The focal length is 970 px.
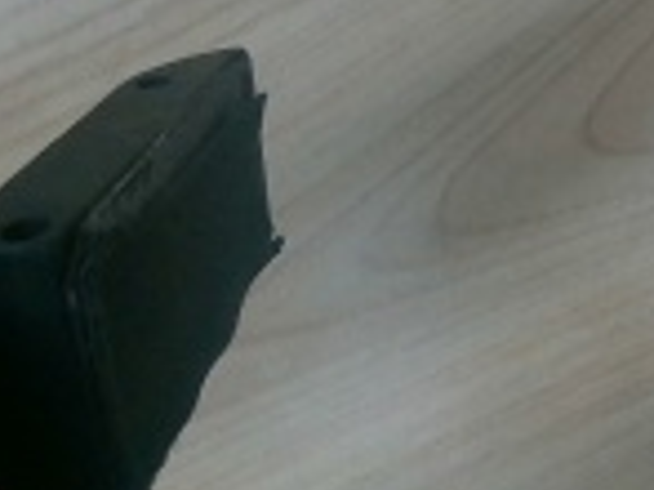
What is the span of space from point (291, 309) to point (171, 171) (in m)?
0.094

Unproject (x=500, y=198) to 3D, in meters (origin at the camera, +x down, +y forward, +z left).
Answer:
(-0.008, 0.169, -0.030)

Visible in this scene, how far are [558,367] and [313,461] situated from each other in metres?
0.049

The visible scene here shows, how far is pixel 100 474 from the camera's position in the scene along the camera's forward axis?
85 mm

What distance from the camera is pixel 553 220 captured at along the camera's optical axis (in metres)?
0.167

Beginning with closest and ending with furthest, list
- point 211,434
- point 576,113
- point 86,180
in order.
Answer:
point 86,180 < point 576,113 < point 211,434

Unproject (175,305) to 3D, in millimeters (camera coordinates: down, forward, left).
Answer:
(5, 92, 13)

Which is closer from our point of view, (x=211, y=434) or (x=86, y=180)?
(x=86, y=180)

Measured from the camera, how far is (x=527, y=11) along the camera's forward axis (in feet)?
0.523

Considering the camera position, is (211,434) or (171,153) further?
(211,434)

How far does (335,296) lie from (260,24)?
50 mm

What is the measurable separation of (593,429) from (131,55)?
0.106 meters

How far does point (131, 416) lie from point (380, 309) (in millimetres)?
97

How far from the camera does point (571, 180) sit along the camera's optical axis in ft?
0.541

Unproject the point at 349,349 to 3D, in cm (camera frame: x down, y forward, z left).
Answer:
(1.9, 18.2, -0.5)

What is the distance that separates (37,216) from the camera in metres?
0.081

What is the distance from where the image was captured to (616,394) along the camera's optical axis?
17.3cm

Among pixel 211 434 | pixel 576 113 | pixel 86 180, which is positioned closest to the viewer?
pixel 86 180

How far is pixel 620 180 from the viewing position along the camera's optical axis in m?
0.163

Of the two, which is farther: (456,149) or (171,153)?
(456,149)

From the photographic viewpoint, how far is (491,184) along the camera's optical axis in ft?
0.553

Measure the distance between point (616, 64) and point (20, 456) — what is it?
11.2 centimetres

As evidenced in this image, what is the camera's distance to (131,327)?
0.085m
